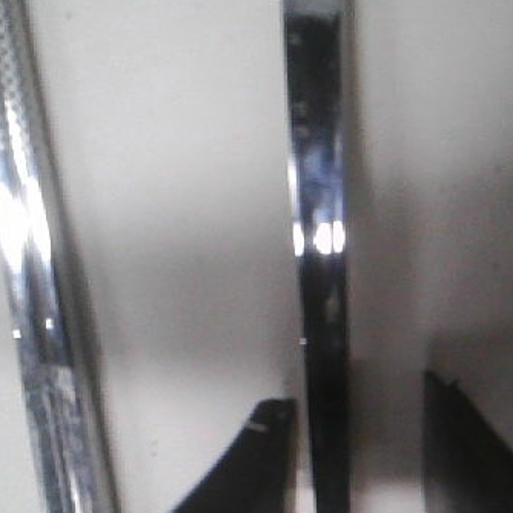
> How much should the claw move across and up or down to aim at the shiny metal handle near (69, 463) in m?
left by 0.054m; down by 0.014m
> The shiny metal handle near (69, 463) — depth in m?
0.138m
